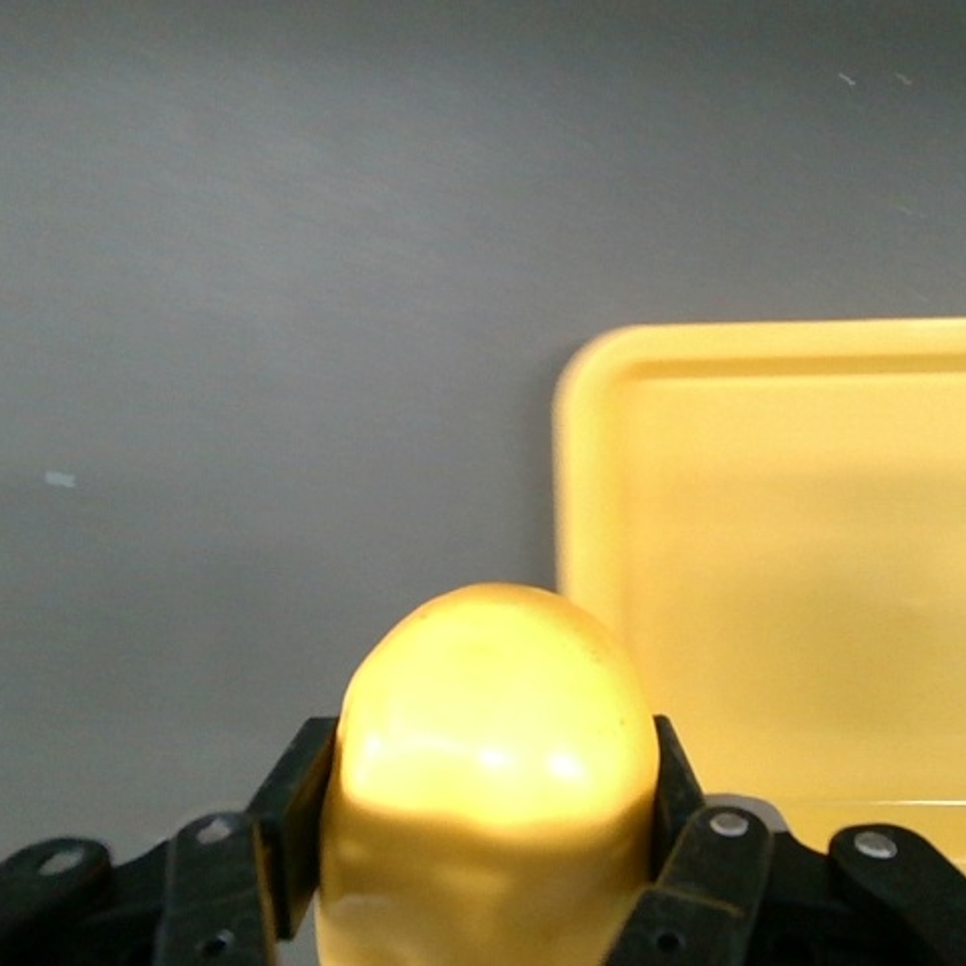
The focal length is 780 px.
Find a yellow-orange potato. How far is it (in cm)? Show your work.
Pixel: (494, 715)
Edges: (332, 771), (654, 785)
Apparent size = √((654 - 332)² + (785 - 771)²) = 322 px
Real size ≈ 5.8 cm
Depth = focal length · real size / apparent size = 780 · 5.8 / 322 = 14.0 cm
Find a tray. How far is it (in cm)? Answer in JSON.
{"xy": [898, 564], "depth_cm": 36.0}
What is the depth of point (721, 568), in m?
0.364
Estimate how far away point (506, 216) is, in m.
0.344
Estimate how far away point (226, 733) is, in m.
0.400
